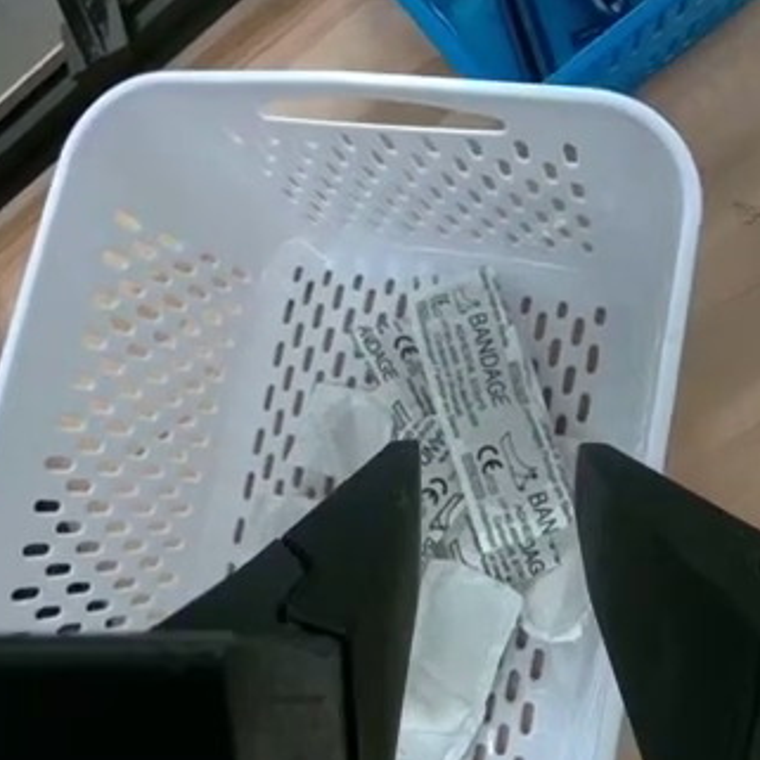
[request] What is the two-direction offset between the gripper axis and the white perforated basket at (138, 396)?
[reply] 9.2 centimetres left, 2.9 centimetres down
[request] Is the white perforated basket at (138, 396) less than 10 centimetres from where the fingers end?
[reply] no
